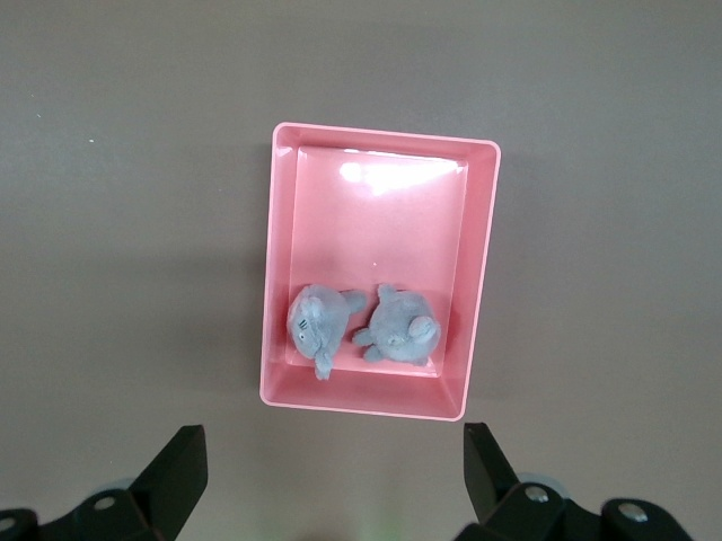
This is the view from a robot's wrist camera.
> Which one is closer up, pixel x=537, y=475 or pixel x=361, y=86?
pixel x=361, y=86
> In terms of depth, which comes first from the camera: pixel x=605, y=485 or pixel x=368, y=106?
pixel x=368, y=106
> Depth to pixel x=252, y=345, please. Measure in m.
0.606
